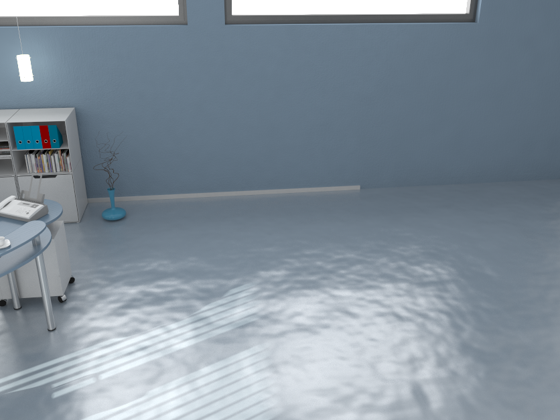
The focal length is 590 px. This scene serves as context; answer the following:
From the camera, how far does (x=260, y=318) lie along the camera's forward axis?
488 centimetres

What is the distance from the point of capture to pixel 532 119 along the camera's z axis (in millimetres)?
7333

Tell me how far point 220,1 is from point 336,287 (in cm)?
327

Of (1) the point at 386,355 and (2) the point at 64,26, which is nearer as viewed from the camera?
(1) the point at 386,355

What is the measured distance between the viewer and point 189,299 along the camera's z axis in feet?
16.9

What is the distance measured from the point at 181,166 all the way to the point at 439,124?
3.17 metres

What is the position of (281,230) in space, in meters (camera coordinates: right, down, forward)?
(0.01, 0.21, 6.36)

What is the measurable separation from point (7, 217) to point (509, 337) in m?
4.11

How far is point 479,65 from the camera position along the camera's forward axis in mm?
6954

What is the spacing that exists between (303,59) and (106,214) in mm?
2781

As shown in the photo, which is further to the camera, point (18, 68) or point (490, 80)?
point (490, 80)

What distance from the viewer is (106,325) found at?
4797mm

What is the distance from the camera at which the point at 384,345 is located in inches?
179

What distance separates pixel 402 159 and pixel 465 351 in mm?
3309

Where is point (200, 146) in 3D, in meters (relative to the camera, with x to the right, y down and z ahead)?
(-0.92, -0.74, 6.92)

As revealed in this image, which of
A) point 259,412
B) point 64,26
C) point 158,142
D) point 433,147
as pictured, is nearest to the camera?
point 259,412

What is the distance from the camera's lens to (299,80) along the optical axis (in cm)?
675

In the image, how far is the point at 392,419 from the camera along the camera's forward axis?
12.7 ft

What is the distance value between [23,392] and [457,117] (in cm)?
552

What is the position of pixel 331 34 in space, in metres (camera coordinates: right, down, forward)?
(0.58, -1.96, 6.58)

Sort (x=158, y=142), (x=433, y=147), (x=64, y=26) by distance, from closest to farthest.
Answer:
(x=64, y=26)
(x=158, y=142)
(x=433, y=147)

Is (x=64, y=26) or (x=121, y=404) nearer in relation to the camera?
(x=121, y=404)

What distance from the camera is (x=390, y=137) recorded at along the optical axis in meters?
7.19
